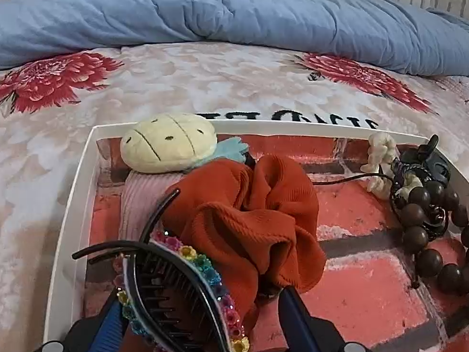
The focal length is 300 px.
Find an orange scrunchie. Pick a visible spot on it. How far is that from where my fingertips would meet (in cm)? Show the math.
Where the fingertips would meet: at (202, 296), depth: about 13.1 cm
Orange scrunchie: at (251, 219), depth: about 11.7 cm
Ahead = object depth - fingertip depth = 11.7 - 13.1 = -1.4 cm
Right of the fingertips: about 2.0 cm
Down from the fingertips: about -3.5 cm
Distance = sqrt(ahead^2 + right^2 + down^2) = sqrt((-1.4)^2 + 2.0^2 + (-3.5)^2) = 4.3 cm
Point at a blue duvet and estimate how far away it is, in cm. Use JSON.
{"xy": [371, 29], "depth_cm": 50.5}
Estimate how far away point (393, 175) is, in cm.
20.1
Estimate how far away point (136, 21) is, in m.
0.461
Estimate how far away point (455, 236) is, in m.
0.186
